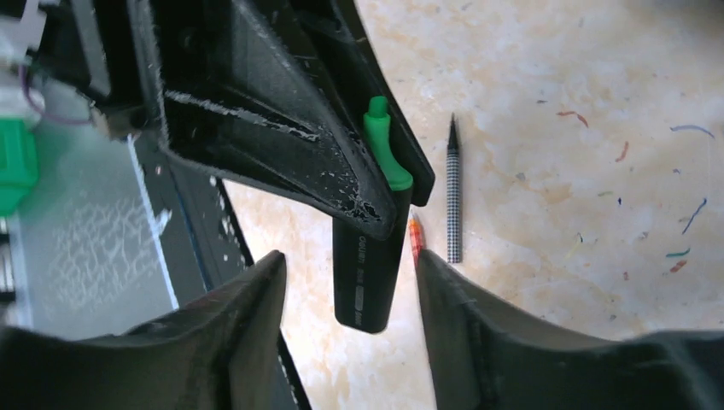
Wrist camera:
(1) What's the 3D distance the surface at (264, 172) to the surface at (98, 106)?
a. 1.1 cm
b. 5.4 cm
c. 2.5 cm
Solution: b
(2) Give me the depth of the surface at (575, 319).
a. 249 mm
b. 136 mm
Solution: a
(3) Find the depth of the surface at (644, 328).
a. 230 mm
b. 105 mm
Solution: a
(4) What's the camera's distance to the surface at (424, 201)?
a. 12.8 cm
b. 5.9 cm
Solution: a
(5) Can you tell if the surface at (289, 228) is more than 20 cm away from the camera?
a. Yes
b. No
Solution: a
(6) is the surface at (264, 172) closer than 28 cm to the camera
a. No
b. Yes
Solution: b
